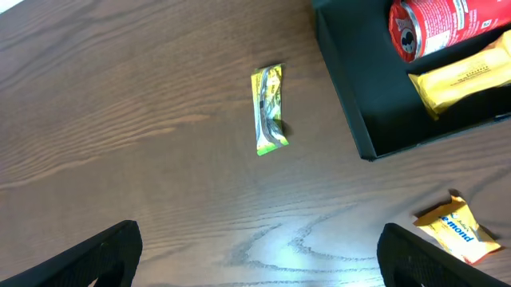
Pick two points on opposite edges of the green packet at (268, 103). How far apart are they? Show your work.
True span ≈ 11.5 cm
Edges: (266, 67), (272, 150)
Span in the image = √((272 − 266)² + (150 − 67)²) = 83 px
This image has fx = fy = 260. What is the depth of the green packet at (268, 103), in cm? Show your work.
Depth = focal length × true span ÷ span in the image = 260 × 11.5 ÷ 83 = 36.0 cm
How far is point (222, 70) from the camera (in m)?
0.398
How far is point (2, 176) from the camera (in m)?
0.503
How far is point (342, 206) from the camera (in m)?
0.349
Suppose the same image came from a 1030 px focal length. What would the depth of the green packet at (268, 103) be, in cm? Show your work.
Depth = focal length × true span ÷ span in the image = 1030 × 11.5 ÷ 83 = 142.7 cm
